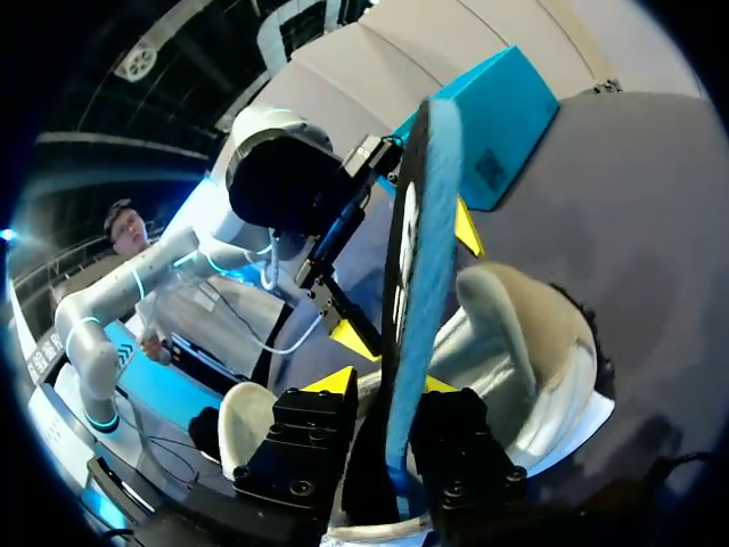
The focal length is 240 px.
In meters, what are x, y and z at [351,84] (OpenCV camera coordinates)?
(-0.211, -1.393, 1.287)

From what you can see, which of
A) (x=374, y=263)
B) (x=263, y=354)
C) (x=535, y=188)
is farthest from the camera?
(x=263, y=354)

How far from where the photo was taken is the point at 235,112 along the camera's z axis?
391.9 cm

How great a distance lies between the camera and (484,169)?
0.853 feet

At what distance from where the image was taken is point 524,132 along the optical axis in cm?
25.7

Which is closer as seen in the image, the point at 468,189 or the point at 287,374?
the point at 468,189

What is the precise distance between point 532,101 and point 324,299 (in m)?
0.418

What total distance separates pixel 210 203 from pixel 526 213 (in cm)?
194.4

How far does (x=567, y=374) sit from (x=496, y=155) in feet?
0.975

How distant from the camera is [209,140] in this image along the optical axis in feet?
13.370

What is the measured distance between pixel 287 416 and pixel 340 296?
124mm

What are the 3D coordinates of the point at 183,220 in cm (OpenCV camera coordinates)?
(-146.2, -44.3, 129.7)

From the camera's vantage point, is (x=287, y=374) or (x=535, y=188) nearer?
(x=535, y=188)

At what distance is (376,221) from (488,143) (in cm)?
45.6

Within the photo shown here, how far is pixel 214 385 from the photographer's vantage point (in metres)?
2.002

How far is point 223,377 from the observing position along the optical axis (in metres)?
2.165

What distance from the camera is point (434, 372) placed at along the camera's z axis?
12.3 cm

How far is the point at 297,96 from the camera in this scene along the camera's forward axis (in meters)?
1.281

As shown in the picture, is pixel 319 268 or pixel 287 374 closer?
pixel 319 268

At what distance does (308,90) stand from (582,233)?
1860mm

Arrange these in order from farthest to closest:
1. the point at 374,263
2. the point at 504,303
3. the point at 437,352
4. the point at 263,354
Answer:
the point at 263,354 → the point at 374,263 → the point at 437,352 → the point at 504,303

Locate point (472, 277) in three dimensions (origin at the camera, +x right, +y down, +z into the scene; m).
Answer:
(0.031, -0.001, 0.078)

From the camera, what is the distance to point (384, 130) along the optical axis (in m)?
1.475
